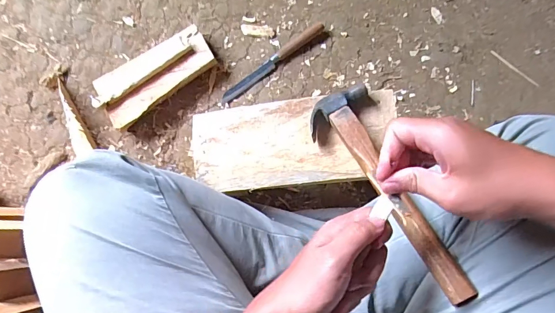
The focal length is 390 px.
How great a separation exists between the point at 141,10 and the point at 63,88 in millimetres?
191

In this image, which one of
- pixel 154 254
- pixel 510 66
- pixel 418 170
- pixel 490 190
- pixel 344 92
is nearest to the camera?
pixel 490 190

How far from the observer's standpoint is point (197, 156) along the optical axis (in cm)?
52.2

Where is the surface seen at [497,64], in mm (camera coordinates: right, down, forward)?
(374, -157, 657)

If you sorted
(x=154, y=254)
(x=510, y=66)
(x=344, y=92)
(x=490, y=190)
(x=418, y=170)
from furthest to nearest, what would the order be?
(x=510, y=66), (x=344, y=92), (x=154, y=254), (x=418, y=170), (x=490, y=190)

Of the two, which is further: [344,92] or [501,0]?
[501,0]

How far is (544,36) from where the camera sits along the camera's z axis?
66.7 centimetres

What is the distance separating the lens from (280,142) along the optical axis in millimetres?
514

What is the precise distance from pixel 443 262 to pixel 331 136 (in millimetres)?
204

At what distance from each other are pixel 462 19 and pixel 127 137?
24.22 inches

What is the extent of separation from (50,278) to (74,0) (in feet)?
1.708

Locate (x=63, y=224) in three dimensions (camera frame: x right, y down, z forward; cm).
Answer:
(-21.4, 6.8, 38.6)

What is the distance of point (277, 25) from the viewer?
683 millimetres

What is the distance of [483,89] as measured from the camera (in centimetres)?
64.8

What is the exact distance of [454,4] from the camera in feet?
2.250

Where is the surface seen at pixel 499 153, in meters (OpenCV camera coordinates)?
(0.162, -0.002, 0.281)

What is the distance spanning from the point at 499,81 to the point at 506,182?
1.490 feet

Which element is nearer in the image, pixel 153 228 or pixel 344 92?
pixel 153 228

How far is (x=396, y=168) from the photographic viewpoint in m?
0.325

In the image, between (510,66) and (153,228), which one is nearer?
(153,228)

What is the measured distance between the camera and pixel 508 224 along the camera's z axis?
376 millimetres

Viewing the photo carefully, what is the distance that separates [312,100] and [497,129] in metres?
0.226

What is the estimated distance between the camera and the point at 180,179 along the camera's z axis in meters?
0.468
